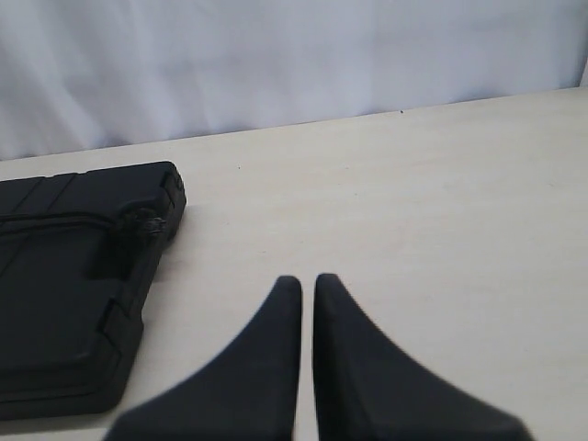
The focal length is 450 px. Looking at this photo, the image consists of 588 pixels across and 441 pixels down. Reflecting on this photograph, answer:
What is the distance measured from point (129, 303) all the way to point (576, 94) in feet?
2.244

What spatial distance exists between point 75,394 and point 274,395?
309 mm

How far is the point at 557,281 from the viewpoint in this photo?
0.372 metres

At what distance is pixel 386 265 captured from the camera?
415 mm

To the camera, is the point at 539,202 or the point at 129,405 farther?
the point at 539,202

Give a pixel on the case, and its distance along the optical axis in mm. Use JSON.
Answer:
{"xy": [55, 286], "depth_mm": 361}

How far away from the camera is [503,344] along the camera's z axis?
12.93 inches

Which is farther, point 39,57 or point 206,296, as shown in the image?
point 39,57

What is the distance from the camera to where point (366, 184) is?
538 mm

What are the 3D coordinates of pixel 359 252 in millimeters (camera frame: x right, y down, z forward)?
(64, 48, 435)

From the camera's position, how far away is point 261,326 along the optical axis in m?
0.087

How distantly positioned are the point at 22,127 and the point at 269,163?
1.406ft

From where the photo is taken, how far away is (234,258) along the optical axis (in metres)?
0.451

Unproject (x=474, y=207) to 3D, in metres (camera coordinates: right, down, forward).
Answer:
(0.188, 0.005, 0.471)

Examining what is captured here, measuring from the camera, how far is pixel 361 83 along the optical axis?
69.6 cm

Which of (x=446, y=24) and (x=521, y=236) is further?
(x=446, y=24)

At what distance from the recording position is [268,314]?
0.092 metres

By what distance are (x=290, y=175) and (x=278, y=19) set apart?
232 mm
